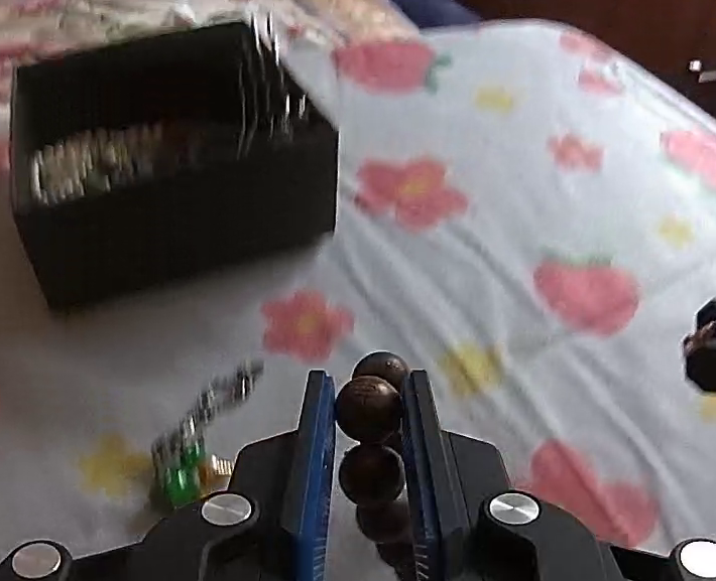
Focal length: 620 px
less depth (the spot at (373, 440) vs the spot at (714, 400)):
the spot at (373, 440)
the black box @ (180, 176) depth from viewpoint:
21.2 cm
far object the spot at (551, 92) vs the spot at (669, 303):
the spot at (551, 92)
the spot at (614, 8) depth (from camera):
131.7 cm
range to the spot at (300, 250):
26.8 cm
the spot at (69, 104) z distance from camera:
28.5 cm
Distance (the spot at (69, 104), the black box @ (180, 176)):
12.5 cm
